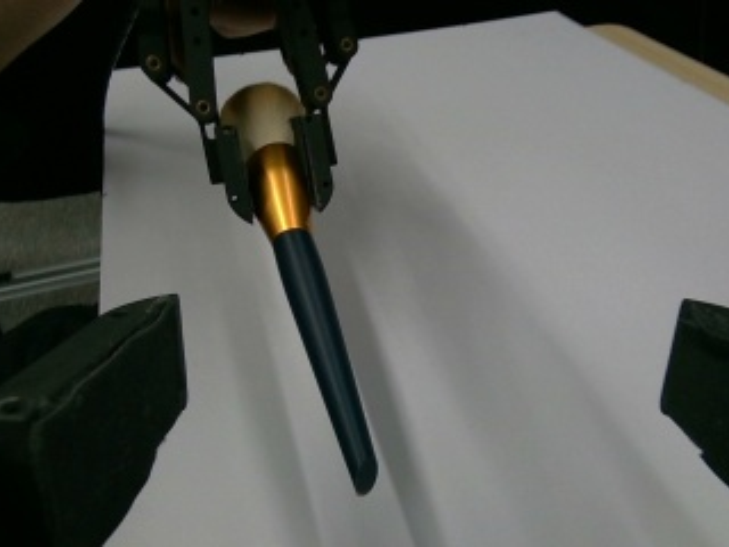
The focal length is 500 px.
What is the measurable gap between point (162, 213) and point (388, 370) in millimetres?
191

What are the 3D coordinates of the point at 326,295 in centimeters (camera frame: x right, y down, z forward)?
(-1.3, 0.8, 17.9)

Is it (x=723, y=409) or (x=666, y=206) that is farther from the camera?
(x=666, y=206)

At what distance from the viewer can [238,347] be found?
249 mm

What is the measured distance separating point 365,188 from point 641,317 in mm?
186

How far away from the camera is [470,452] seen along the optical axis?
207 mm

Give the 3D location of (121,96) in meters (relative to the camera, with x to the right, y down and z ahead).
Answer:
(-0.219, -0.159, 0.448)

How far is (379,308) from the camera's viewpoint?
0.868 feet

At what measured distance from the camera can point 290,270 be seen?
183 mm

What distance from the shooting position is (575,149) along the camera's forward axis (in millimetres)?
371

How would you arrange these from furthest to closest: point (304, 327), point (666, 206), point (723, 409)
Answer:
point (666, 206), point (304, 327), point (723, 409)

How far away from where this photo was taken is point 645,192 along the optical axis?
0.331 meters

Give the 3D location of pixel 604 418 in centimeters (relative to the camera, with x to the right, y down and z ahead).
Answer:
(10.6, 6.4, 21.6)

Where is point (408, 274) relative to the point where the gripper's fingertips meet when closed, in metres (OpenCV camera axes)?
(0.015, -0.006, 0.170)

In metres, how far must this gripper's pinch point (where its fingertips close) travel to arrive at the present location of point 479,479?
0.122

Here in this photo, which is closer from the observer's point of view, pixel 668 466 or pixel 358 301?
pixel 668 466

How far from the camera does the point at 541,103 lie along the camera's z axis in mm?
421

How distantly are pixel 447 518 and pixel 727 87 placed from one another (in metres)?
0.520

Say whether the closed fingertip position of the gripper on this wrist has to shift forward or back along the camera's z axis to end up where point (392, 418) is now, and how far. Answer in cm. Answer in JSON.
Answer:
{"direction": "forward", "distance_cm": 10.7}

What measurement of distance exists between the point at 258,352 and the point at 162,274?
8.5cm

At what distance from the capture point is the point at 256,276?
28.3 cm

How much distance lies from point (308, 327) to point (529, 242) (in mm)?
179

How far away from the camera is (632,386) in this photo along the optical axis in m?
0.227

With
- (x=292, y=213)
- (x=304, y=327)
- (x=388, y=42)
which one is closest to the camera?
(x=304, y=327)

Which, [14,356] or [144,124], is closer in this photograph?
[14,356]

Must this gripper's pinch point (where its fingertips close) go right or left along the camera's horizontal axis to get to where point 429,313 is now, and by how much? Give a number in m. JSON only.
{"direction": "right", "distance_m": 0.023}

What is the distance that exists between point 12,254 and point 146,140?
43.96 inches
